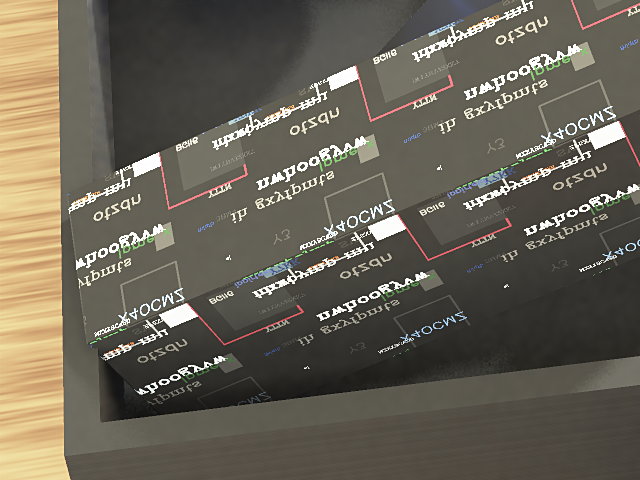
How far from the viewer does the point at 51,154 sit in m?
0.770

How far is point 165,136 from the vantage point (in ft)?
2.522

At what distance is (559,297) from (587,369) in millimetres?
119

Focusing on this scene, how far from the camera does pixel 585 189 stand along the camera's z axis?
0.578 meters

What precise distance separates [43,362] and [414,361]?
137mm

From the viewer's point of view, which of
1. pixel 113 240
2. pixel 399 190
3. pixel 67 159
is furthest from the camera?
pixel 67 159

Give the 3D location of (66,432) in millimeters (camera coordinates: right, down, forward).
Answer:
(-77, 59, 572)

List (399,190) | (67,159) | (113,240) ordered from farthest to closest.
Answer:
1. (67,159)
2. (113,240)
3. (399,190)

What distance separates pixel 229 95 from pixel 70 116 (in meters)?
0.124

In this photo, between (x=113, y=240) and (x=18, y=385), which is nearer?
(x=113, y=240)

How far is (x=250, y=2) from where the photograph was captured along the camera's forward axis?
82.6 centimetres

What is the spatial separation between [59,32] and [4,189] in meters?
0.083

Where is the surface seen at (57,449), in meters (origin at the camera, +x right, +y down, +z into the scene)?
(-0.093, 0.074, 0.663)

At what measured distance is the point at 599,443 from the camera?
0.590 meters

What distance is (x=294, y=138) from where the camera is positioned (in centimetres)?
60.3

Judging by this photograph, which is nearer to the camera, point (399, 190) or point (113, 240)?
point (399, 190)

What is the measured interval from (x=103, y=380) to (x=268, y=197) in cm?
7.9

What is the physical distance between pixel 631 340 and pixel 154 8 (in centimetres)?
27.6

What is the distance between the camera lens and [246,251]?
0.585 metres

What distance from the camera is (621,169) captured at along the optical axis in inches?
22.60

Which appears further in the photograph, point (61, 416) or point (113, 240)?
point (61, 416)

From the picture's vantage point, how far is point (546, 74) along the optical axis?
57.5 cm

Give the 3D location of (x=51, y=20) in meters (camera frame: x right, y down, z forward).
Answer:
(-0.119, -0.097, 0.831)
